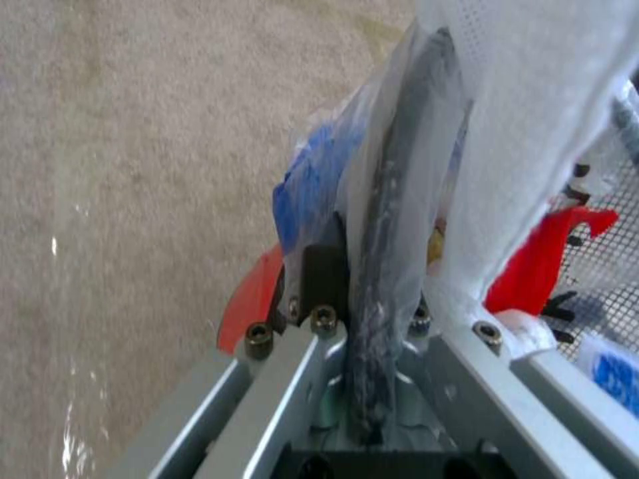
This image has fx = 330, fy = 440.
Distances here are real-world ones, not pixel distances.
Operator: What distance separates pixel [17, 361] from pixel [339, 251]? Reply in plain English.
Robot: Estimated: 330 millimeters.
Operator: What is the depth value of pixel [373, 419]? Reply in plain English.
Robot: It's about 93 millimeters away.
Operator: what depth is pixel [339, 251] at
Reply in plain English.
Robot: Close to 109 millimeters.
Operator: Tell me the distance from the viewpoint to pixel [17, 361]. Reply in plain English.
Robot: About 281 millimeters.
Operator: Give the depth of pixel [142, 248] relative to the camera. Reply in plain English.
Robot: Roughly 360 millimeters from the viewpoint.
Operator: What's the camera's distance to pixel [197, 403]? Reply in plain English.
Robot: About 70 millimeters from the camera.
Operator: Give me the depth of pixel [464, 426]. Reply in plain English.
Robot: 79 millimeters or so.
Operator: What is the depth value of pixel [118, 138]? Reply in plain English.
Robot: The camera is 386 millimeters from pixel [118, 138].
